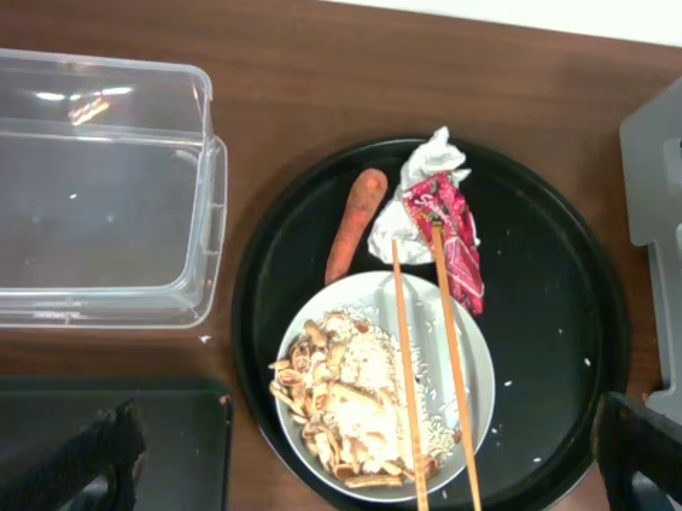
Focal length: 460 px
pixel of the plate - (469, 372)
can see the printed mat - False
the chopsticks depth - 40 centimetres
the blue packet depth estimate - Not in the image
depth at the surface at (671, 242) - 42 centimetres
